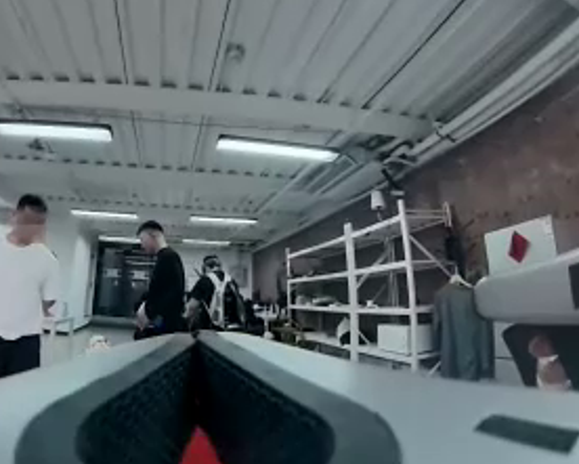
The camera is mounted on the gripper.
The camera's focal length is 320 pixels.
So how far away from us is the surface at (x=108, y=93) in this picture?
Approximately 2.14 m.
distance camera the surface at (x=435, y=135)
Approximately 2.89 m.
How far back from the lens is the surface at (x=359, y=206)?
Approximately 4.82 m.
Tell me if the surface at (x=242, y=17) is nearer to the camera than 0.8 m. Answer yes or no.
No.
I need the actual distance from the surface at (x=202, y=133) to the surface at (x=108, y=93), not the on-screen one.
Approximately 1.24 m.
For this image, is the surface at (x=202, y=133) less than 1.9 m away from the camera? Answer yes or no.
No.
